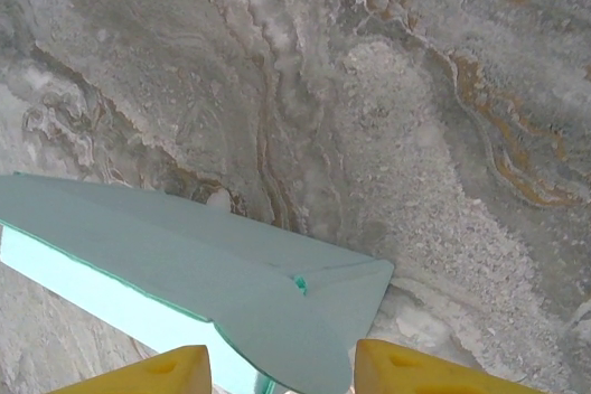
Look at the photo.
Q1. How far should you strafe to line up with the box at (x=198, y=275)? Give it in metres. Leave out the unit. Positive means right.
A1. -0.023

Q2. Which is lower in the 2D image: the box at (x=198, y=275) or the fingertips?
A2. the fingertips

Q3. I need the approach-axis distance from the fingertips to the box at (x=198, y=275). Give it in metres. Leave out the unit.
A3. 0.033

